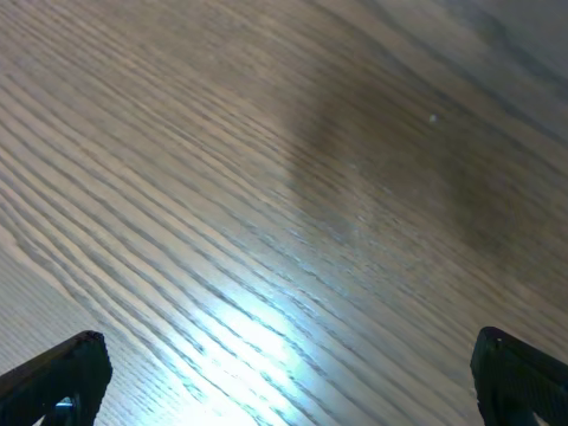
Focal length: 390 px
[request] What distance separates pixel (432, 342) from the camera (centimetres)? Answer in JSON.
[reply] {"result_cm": 18.1}
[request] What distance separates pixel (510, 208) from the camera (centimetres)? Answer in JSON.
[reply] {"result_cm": 17.4}
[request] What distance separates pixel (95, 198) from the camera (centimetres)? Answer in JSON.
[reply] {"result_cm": 20.7}
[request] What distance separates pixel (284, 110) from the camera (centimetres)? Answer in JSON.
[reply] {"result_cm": 18.9}
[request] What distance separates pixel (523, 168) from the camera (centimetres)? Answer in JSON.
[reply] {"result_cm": 17.3}
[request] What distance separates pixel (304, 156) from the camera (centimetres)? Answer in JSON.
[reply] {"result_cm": 18.8}
